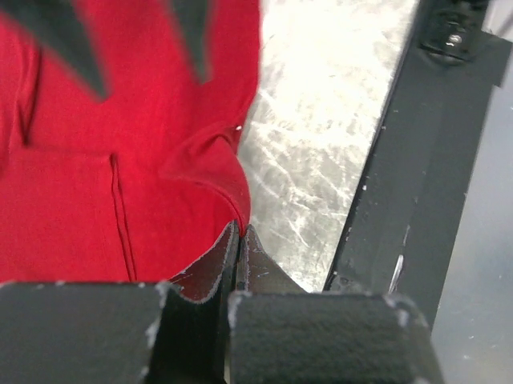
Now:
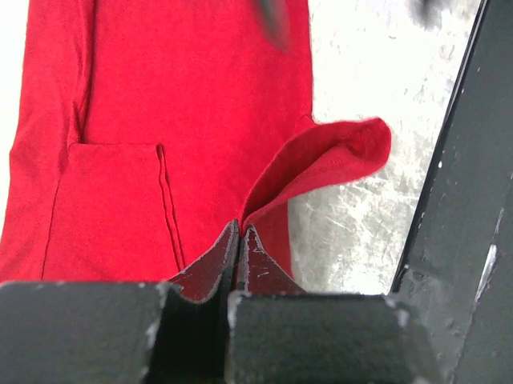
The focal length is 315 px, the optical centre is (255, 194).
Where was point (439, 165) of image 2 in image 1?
[364, 188]
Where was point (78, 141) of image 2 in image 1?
[22, 144]
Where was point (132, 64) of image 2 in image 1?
hidden
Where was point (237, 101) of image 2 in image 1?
[192, 117]
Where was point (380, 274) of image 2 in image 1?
[314, 279]
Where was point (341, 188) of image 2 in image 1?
[284, 204]
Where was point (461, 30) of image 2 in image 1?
[384, 77]
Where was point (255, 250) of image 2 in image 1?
on the gripper
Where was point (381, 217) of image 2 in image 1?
[317, 230]
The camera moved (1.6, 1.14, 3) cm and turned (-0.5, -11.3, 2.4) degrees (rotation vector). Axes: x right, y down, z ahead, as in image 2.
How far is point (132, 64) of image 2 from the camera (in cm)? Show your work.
Same point in image 1: hidden, so can't triangulate
Depth by eye: about 38.5 cm
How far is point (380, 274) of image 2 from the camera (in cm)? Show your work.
Same point in image 1: (314, 279)
Lens distortion: small
Without the rotation = (314, 279) rotated by (0.5, 11.3, -2.4) degrees = (385, 277)
Disparity in x = 385 - 380 = 5 px, too small to triangulate
Depth by eye: about 29.9 cm
